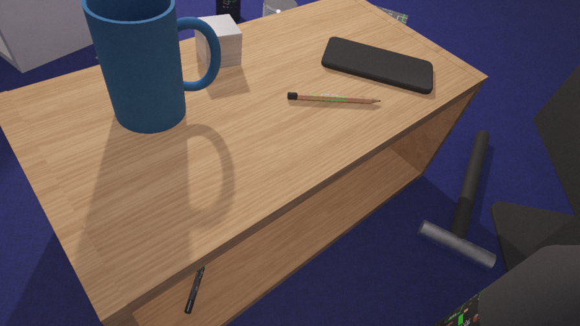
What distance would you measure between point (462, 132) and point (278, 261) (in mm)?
488

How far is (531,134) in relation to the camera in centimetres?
78.0

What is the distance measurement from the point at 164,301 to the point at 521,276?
378 mm

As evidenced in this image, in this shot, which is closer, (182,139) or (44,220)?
(182,139)

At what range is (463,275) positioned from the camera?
54.4cm

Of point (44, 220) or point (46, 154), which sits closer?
point (46, 154)

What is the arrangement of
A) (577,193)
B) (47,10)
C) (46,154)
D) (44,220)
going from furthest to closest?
(47,10) > (577,193) > (44,220) > (46,154)

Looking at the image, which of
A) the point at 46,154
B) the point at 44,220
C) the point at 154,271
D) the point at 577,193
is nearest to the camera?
the point at 154,271

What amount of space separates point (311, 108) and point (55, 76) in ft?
1.84

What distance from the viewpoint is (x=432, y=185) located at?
651 mm

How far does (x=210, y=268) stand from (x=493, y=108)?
27.62 inches

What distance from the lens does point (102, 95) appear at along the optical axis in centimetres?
37.8

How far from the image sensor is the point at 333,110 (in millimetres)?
411

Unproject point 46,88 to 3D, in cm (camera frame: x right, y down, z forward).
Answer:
(-24.7, -7.6, 37.4)

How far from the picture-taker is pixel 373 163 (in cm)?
64.1

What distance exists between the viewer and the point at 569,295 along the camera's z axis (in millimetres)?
263

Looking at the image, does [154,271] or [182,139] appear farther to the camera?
[182,139]

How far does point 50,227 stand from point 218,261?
0.24 m

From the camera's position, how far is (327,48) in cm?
47.6

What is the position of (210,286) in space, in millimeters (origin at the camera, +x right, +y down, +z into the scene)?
(-100, 157, 466)

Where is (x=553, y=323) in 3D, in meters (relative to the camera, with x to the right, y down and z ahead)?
(0.191, 0.116, 0.268)

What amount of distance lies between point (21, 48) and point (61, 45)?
0.07m

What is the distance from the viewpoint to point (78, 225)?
283mm
